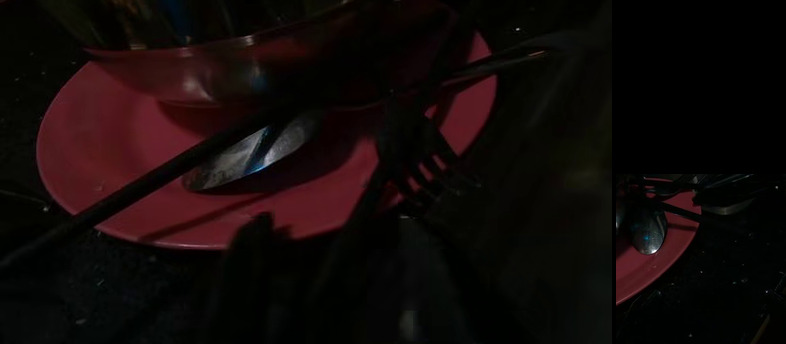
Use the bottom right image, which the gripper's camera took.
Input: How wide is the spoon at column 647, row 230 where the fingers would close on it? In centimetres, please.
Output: That'd be about 3.7 cm.
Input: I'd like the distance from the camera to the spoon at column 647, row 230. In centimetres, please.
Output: The depth is 16.4 cm.
